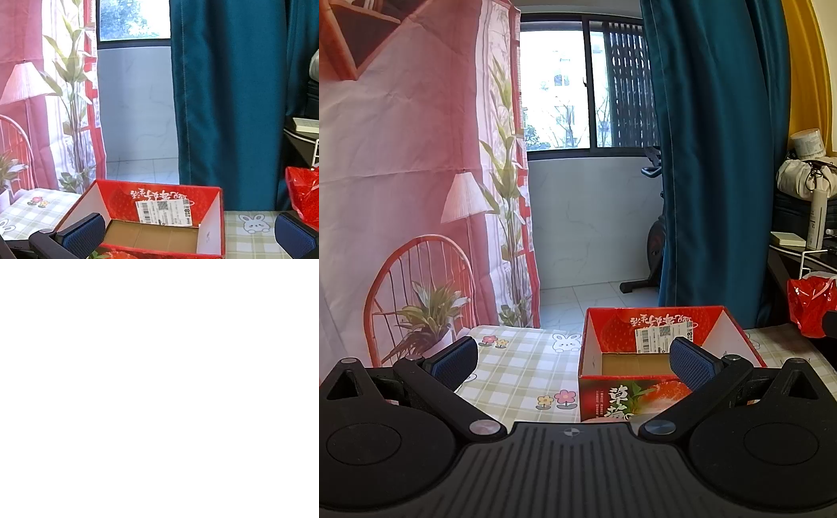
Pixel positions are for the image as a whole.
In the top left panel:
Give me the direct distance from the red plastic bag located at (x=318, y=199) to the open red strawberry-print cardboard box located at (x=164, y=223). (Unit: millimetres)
I'd say 363 millimetres.
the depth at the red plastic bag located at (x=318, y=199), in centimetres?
Around 42.8 centimetres.
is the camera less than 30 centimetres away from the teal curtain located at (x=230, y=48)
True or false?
false
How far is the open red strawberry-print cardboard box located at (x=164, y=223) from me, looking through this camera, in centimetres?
Looks like 61.4 centimetres.
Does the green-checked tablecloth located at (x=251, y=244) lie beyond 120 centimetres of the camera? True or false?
false
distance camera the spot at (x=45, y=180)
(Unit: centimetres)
That's 92.8 centimetres.
